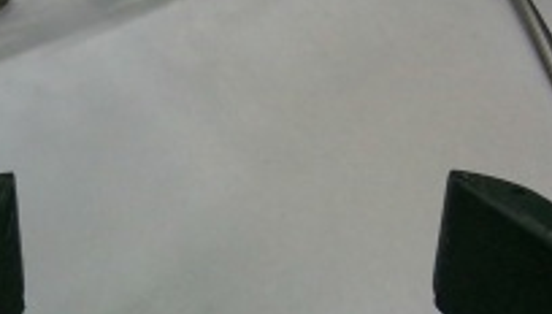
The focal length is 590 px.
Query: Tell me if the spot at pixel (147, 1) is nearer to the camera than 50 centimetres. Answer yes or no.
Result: Yes.
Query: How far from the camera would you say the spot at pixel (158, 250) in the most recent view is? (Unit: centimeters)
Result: Around 17.6 centimetres.
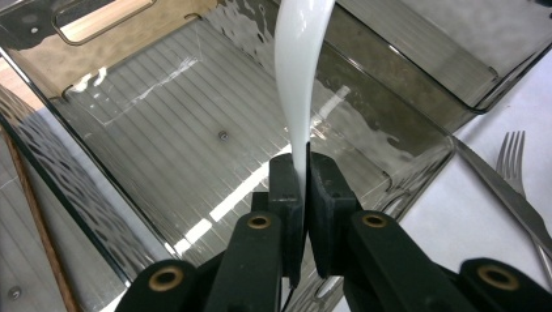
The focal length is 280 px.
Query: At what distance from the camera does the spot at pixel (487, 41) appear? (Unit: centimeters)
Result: Around 27.7 centimetres.
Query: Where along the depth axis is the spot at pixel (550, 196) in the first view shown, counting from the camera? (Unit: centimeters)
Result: Around 24.3 centimetres.
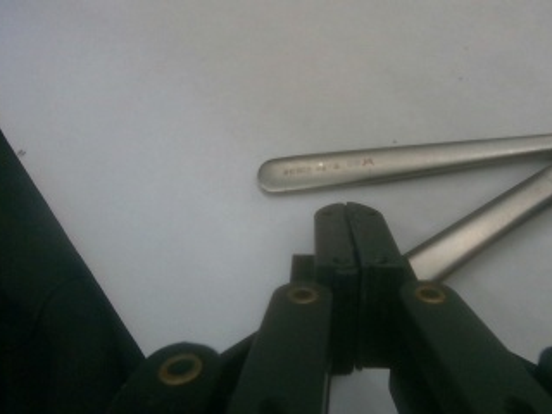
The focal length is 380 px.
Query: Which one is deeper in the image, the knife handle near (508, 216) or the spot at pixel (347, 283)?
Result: The knife handle near (508, 216).
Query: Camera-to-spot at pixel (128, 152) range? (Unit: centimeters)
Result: Around 14.2 centimetres.
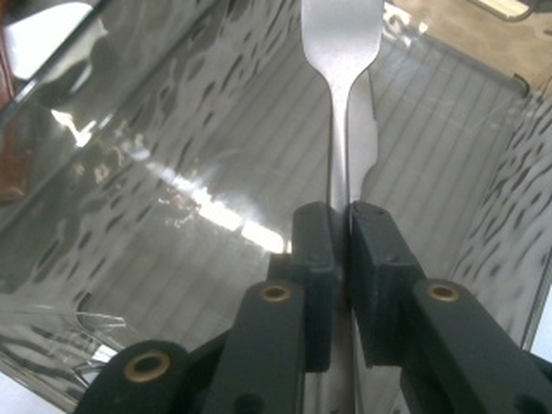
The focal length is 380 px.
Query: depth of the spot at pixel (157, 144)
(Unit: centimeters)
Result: Around 16.1 centimetres.
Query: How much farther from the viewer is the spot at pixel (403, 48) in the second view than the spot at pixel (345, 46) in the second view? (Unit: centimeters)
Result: Around 8.3 centimetres.
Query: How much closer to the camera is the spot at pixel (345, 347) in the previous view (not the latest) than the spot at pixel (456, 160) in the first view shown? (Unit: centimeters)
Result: 16.4 centimetres.
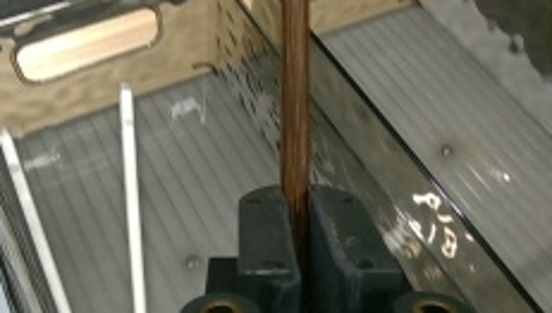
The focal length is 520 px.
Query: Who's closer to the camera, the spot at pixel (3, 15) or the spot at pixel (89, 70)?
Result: The spot at pixel (89, 70).
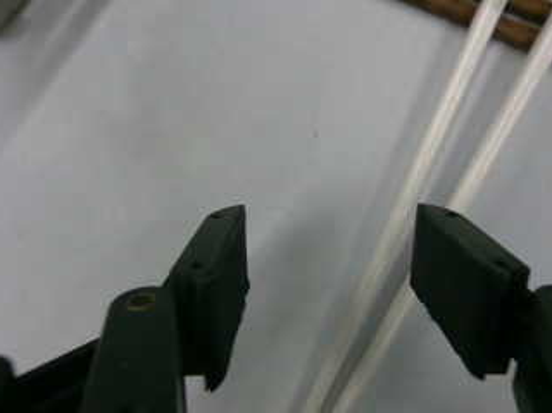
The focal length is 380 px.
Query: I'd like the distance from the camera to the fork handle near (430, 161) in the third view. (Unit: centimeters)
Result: Around 11.7 centimetres.
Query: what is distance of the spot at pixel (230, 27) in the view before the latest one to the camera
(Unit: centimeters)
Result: Around 30.6 centimetres.
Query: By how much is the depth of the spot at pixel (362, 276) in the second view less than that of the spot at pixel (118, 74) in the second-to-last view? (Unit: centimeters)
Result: 25.1 centimetres.
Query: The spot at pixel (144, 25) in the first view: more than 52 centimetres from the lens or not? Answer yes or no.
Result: No.
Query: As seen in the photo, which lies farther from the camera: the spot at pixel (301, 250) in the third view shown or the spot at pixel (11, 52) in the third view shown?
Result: The spot at pixel (11, 52) in the third view shown.
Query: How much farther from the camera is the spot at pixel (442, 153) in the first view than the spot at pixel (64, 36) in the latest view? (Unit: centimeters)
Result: 9.7 centimetres.
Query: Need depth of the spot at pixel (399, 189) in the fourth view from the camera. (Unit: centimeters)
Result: Around 20.4 centimetres.
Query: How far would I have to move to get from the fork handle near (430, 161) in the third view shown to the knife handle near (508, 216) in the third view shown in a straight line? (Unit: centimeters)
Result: Around 2.9 centimetres.
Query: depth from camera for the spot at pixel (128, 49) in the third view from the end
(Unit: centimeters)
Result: Around 16.1 centimetres.
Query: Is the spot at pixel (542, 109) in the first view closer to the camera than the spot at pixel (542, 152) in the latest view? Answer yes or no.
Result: No.
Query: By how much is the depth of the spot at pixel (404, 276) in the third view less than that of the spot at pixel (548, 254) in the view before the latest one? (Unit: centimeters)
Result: 22.8 centimetres.
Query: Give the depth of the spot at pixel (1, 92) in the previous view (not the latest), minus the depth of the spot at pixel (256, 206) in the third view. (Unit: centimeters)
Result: 16.0 centimetres.
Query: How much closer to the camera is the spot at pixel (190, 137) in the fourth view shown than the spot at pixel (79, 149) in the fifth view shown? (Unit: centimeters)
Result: 12.0 centimetres.
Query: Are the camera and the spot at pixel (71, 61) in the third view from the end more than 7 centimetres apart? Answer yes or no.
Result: Yes.
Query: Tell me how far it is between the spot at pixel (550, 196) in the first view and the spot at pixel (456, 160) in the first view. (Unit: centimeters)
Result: Around 3.8 centimetres.
